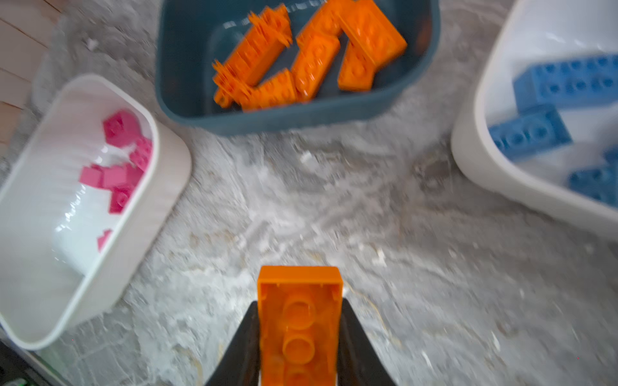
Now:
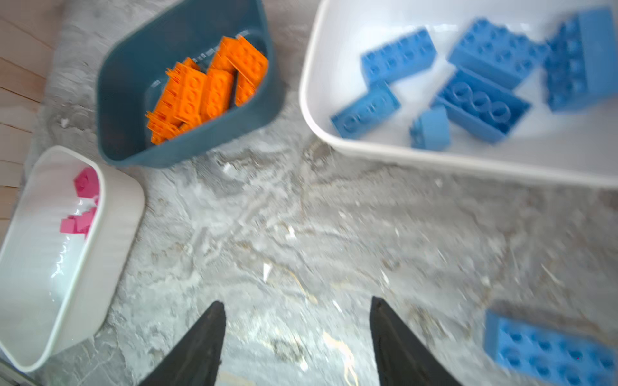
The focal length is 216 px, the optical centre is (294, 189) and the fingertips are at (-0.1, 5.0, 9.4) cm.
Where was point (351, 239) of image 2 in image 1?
[459, 286]
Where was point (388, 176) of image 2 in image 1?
[522, 223]
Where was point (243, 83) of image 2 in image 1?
[350, 57]
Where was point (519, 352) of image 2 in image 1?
out of view
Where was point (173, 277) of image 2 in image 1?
[215, 270]
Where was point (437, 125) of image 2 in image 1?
out of view
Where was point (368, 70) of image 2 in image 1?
[542, 86]
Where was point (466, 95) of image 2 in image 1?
out of view
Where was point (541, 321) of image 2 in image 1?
out of view
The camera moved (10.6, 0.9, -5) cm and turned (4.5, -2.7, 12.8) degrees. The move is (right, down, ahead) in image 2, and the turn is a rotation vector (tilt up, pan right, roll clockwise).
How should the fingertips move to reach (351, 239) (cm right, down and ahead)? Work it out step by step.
Same point in image 1: (459, 286)
Lens distortion: small
With the camera's turn undone = (459, 286) rotated by (-4.5, 2.7, -12.8) degrees = (503, 268)
Parallax in x = 503 − 351 = 152 px
Pixels from centre = 503 − 294 = 209 px
Depth = (focal length × move right − pixels from centre × move ahead) / parallax = (216 × 10.6 − 209 × (-5)) / 152 = (2289.6 − (-1045)) / 152 = 3334.6 / 152 = 21.9 cm
Right of the camera ≈ 5.8 cm
Down from the camera ≈ 4.8 cm
From the fingertips = (right, down, depth) − fingertips = (5.8, 4.8, 21.9) − (-0.1, 5.0, 9.4) = (5.9, -0.2, 12.5) cm
Would the fingertips close on that exact spot? no
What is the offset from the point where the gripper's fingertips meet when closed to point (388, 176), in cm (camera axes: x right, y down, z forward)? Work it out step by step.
Same point in image 1: (522, 223)
Lens distortion: small
With the camera's turn undone = (522, 223) rotated by (-4.5, 2.7, -12.8) degrees = (550, 187)
Parallax in x = 550 − 388 = 162 px
Pixels from centre = 550 − 294 = 256 px
Depth = (focal length × move right − pixels from centre × move ahead) / parallax = (216 × 10.6 − 256 × (-5)) / 162 = (2289.6 − (-1280)) / 162 = 3569.6 / 162 = 22.0 cm
Right of the camera = (x − centre x) × depth / focal length = (388 − 294) × 22.0 / 216 = 9.6 cm
Down from the camera = (y − centre y) × depth / focal length = (176 − 189) × 22.0 / 216 = -1.3 cm
From the fingertips = (right, down, depth) − fingertips = (9.6, -1.3, 22.0) − (-0.1, 5.0, 9.4) = (9.7, -6.3, 12.6) cm
Would the fingertips close on that exact spot? no
